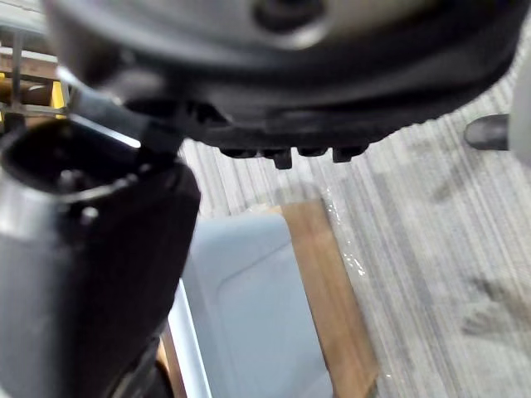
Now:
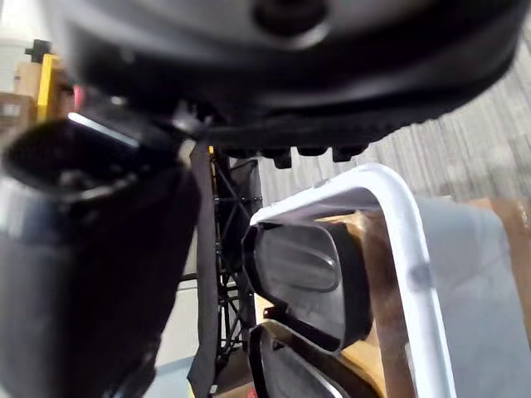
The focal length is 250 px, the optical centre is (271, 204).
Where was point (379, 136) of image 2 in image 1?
on the gripper
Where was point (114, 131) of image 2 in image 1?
moved
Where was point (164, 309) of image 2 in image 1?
on the gripper
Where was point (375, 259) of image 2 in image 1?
hidden
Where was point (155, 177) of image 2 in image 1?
on the gripper
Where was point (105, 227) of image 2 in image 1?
on the gripper
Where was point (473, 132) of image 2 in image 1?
hidden
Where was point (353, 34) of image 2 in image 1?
on the gripper
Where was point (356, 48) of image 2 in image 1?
on the gripper
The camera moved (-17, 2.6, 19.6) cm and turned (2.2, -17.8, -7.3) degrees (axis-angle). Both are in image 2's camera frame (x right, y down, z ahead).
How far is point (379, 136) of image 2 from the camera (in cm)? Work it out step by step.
Match in image 1: it moves with the camera, so can't triangulate
Estimated depth ~ 7.0 cm
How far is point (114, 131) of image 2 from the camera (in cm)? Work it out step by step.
Match in image 1: it moved, so can't triangulate
Estimated depth ~ 5.5 cm
